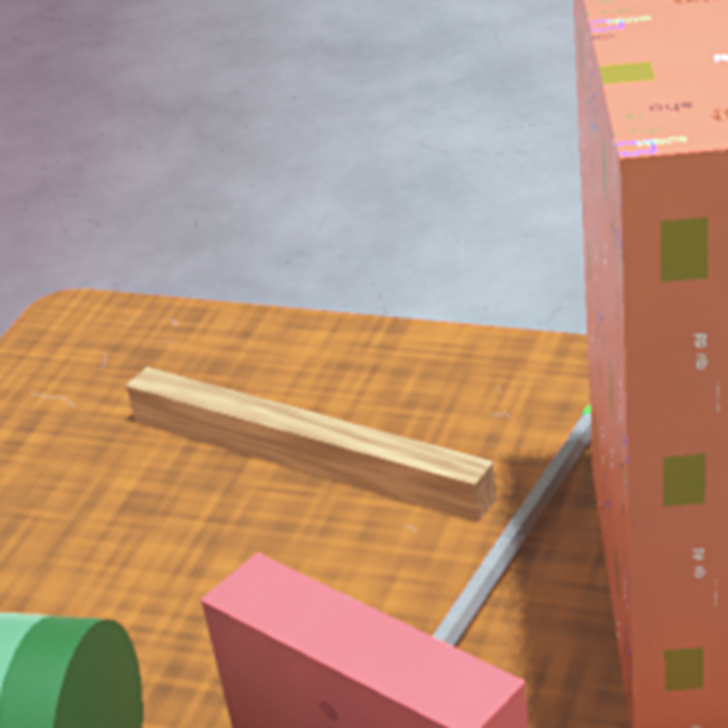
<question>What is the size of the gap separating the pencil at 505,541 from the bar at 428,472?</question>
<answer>0.4 in</answer>
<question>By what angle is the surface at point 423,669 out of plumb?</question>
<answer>90 deg</answer>
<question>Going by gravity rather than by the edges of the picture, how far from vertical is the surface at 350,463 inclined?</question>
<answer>0 deg</answer>
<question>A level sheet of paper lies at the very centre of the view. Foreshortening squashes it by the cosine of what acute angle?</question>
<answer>56 deg</answer>
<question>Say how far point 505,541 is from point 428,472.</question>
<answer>1.4 in</answer>
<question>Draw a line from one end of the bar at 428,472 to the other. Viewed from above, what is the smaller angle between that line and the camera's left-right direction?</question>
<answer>32 deg</answer>
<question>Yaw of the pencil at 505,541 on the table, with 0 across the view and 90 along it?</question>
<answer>62 deg</answer>
